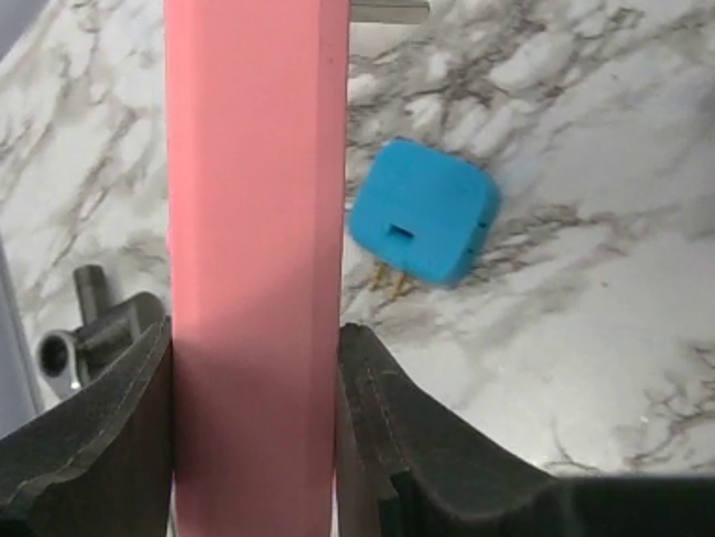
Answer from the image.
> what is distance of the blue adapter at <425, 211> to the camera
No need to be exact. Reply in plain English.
The distance from the camera to the blue adapter at <425, 211> comes out to 0.34m.
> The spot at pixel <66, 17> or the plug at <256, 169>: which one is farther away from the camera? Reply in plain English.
Comparing the spot at pixel <66, 17> with the plug at <256, 169>, the object at greater depth is the spot at pixel <66, 17>.
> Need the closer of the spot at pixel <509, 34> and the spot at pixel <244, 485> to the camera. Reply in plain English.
Between the spot at pixel <509, 34> and the spot at pixel <244, 485>, the lens is nearest to the spot at pixel <244, 485>.
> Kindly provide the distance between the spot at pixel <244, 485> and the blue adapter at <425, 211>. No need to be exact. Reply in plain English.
The real-world distance between the spot at pixel <244, 485> and the blue adapter at <425, 211> is approximately 0.22m.
